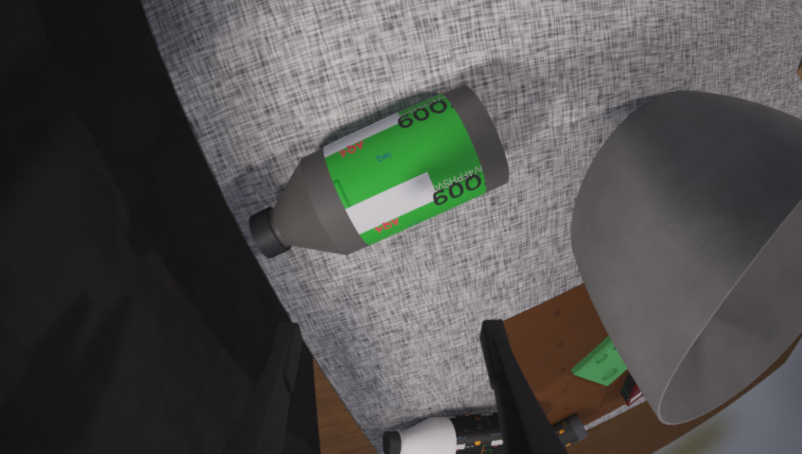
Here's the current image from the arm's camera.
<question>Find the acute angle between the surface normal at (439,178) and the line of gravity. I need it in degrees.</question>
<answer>7 deg</answer>
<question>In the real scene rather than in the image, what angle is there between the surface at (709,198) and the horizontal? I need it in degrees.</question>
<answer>88 deg</answer>
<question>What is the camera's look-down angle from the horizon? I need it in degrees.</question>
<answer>55 deg</answer>
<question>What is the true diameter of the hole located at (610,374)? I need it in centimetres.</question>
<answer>2.6 cm</answer>
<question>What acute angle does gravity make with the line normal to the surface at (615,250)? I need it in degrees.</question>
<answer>84 deg</answer>
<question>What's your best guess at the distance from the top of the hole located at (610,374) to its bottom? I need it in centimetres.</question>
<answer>0.4 cm</answer>
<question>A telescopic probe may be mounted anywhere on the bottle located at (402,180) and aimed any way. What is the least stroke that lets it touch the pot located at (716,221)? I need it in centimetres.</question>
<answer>8.8 cm</answer>
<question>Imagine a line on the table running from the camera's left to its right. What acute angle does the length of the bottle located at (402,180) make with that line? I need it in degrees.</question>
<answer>22 deg</answer>
